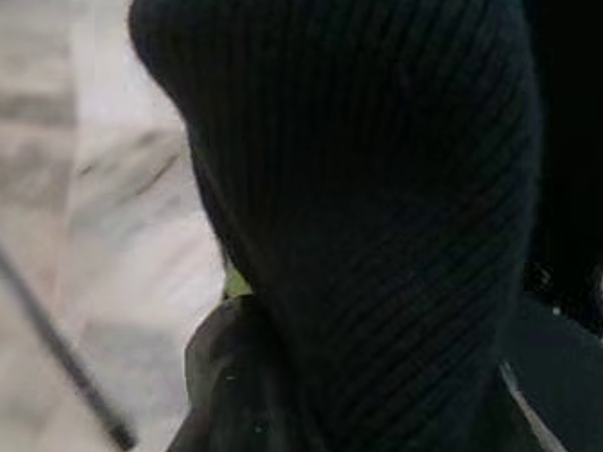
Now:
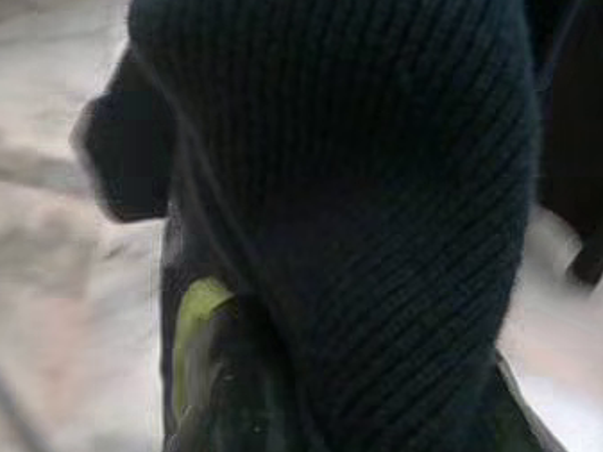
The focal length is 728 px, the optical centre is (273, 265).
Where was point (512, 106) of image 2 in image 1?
on the gripper
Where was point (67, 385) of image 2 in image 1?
[54, 282]
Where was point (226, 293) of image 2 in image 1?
on the gripper
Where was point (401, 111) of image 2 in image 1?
on the gripper
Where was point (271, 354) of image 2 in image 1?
on the gripper
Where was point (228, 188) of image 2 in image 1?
on the gripper
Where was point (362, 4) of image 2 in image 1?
on the gripper
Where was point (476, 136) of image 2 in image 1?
on the gripper
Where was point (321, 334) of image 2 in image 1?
on the gripper
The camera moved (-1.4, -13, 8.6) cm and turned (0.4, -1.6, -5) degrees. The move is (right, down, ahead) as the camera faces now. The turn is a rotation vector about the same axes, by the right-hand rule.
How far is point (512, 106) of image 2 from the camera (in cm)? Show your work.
Match in image 1: it moves with the camera, so can't triangulate
Depth by eye ≈ 5.8 cm
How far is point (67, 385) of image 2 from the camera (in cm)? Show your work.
Match in image 1: (54, 282)
Lens distortion: small
With the camera's turn undone = (54, 282) rotated by (-0.4, 1.6, 5) degrees = (75, 269)
Parallax in y = 269 - 385 = -116 px
Pixels from centre = 269 - 265 = 4 px
Depth = (focal length × move down - pixels from centre × move ahead) / parallax = (728 × (-13) - 4 × 8.6) / (-116) = (-9464 - 34.4) / (-116) = -9498.4 / (-116) = 81.9 cm
